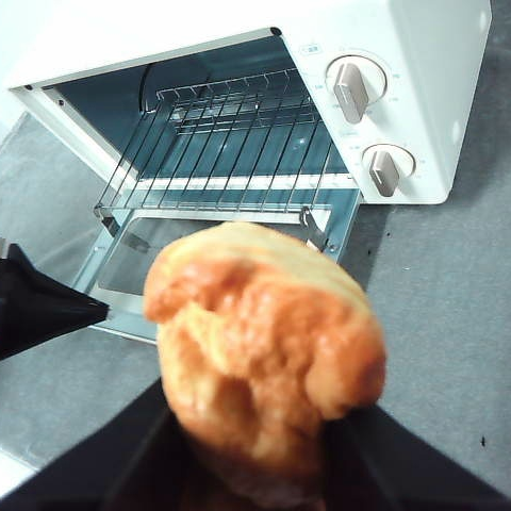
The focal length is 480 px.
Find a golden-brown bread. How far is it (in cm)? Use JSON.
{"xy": [262, 340], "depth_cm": 7.9}
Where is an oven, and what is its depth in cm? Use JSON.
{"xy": [410, 43], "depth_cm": 26.5}
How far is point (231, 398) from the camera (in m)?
0.080
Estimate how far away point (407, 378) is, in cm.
33.6
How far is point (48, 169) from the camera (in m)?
0.761
